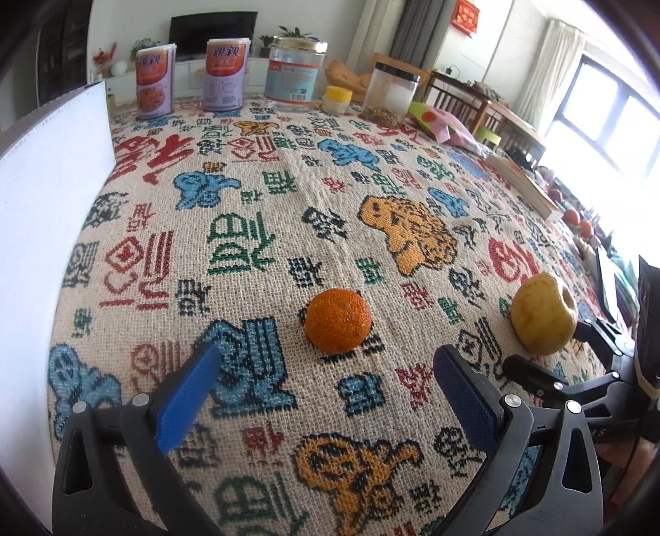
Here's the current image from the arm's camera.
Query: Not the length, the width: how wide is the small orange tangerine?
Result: 3.3cm
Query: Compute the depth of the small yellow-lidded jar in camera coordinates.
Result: 35.6cm
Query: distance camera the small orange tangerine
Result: 11.4cm
